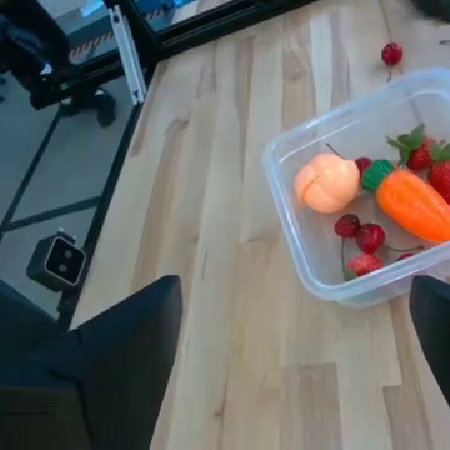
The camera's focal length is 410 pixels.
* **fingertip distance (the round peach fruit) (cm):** 24
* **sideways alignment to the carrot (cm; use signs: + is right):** 10
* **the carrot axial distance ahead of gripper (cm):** 19
